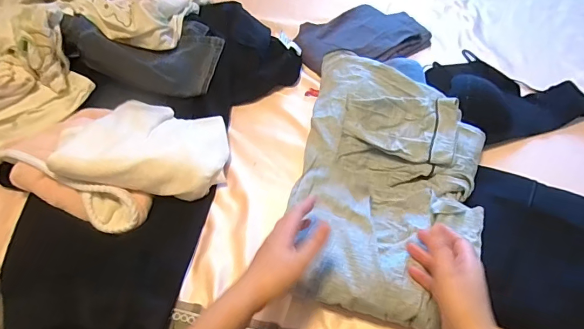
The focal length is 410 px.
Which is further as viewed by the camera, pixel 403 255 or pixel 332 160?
pixel 332 160

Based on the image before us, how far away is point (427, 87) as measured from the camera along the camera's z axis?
2.296ft

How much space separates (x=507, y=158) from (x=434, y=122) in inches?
5.91

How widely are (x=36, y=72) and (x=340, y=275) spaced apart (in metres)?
0.66

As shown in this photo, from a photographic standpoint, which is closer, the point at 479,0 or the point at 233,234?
the point at 233,234

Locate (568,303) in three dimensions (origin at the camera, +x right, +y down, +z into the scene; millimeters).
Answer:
(336, 170, 503)

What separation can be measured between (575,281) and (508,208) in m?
0.12

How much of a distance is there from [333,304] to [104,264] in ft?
1.12

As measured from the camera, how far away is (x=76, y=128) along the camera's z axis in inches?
26.47

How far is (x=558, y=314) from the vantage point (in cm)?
50.4

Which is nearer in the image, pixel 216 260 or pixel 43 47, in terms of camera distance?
pixel 216 260

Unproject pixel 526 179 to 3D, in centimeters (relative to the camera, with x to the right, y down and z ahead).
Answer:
(34.5, 2.2, 61.1)

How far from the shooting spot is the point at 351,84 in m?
0.72

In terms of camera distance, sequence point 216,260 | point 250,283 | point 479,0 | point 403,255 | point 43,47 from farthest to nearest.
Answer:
1. point 479,0
2. point 43,47
3. point 216,260
4. point 403,255
5. point 250,283

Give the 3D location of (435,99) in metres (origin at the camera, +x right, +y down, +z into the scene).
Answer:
(0.233, -0.105, 0.678)

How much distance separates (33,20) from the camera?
29.73 inches

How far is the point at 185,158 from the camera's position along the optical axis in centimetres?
65.9

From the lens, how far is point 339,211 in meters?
0.60

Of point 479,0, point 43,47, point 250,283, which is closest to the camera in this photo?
point 250,283

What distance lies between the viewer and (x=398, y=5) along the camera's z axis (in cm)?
102.4

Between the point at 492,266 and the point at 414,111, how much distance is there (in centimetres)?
26.6

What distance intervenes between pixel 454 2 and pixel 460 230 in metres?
0.69

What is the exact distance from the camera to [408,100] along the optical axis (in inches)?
26.65
